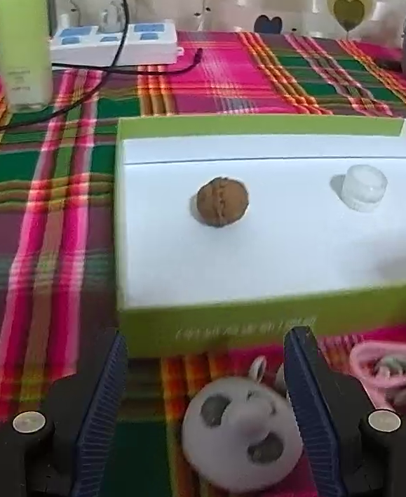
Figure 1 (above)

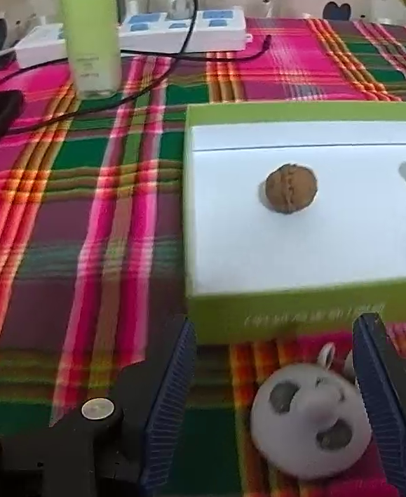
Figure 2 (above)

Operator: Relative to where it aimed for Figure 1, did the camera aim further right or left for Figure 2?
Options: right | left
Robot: left
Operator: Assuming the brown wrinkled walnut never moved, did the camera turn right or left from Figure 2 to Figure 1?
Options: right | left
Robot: right
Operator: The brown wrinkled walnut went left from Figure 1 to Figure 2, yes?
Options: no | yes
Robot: no
